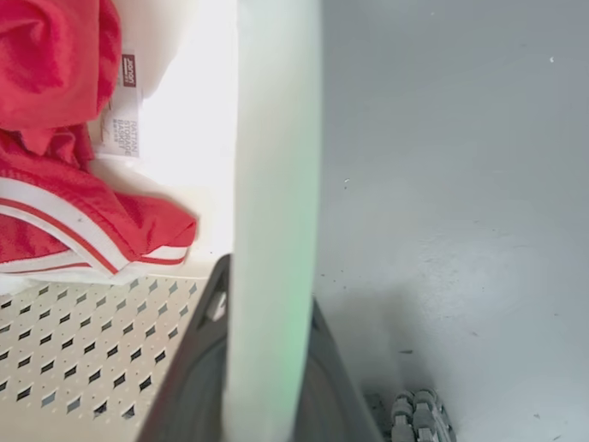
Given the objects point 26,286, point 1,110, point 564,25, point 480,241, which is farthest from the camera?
point 480,241

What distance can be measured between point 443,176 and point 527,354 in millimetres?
208

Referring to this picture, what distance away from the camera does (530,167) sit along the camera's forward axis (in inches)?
15.64

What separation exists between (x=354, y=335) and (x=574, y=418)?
0.801 ft

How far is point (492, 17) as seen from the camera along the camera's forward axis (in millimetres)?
371

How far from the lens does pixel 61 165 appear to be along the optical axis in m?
0.219

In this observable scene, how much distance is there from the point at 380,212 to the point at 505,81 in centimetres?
15.0

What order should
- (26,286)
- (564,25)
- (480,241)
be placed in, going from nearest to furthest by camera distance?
(26,286) → (564,25) → (480,241)

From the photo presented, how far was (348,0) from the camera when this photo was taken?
14.98 inches

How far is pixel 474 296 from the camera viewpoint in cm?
44.3

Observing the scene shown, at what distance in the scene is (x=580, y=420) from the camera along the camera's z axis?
46.7 cm

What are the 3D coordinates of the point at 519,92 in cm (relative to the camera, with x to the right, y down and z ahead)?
(18.6, -10.8, 38.2)

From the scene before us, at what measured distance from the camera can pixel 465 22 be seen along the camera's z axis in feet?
1.231

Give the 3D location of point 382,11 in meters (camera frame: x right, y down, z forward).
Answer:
(0.073, -0.179, 0.381)

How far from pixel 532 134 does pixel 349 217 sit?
0.171 metres

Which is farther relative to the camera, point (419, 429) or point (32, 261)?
point (419, 429)

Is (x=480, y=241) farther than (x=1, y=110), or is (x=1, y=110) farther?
(x=480, y=241)

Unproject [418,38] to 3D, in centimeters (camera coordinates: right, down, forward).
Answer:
(10.4, -15.5, 38.4)

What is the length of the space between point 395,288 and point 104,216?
0.316 m

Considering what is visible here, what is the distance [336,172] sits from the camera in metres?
0.426

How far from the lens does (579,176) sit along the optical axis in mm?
393

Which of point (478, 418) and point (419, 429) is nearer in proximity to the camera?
point (419, 429)

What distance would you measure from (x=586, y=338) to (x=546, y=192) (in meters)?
0.157
